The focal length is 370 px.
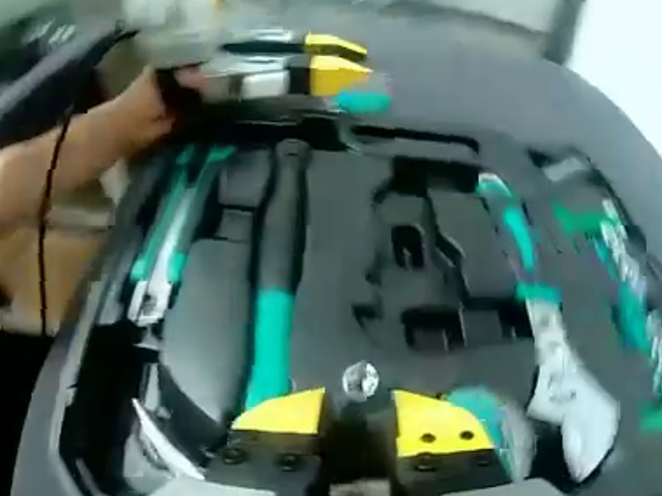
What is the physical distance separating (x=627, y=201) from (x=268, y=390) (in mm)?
400

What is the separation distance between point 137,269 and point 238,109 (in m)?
0.161

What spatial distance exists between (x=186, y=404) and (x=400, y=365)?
9.2cm

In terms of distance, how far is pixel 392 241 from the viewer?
0.689 feet

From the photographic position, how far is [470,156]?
0.852ft

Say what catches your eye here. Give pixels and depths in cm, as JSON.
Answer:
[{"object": "open toolbox", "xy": [70, 383], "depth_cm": 12.6}]

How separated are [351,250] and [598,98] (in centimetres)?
64.2

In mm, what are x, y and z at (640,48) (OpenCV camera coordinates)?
(542, -349, 407)

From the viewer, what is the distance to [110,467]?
128 mm

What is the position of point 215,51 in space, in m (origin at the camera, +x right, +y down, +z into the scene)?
(-0.093, -0.151, 0.249)

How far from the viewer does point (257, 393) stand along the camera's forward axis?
0.144 m

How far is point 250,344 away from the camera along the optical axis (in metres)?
0.157

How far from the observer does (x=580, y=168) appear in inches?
10.58

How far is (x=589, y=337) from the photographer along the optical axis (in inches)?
6.40

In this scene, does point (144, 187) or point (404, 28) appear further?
point (404, 28)

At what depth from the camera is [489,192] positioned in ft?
0.763

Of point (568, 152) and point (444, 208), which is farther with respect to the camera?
point (568, 152)

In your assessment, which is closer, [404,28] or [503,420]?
[503,420]
